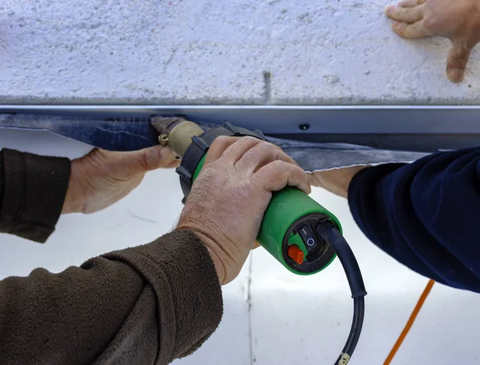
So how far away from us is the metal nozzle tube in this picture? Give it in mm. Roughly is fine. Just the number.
948

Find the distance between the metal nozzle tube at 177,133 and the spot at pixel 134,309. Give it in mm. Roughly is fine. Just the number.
305

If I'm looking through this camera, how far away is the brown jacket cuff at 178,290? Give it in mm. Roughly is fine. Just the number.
737

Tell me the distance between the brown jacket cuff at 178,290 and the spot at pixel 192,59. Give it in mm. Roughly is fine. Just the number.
426

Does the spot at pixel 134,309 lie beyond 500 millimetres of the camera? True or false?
True

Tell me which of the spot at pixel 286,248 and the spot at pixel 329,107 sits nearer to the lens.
spot at pixel 286,248

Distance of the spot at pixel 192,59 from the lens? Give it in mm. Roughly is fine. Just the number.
1046

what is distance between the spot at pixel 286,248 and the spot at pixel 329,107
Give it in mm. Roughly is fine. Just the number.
316

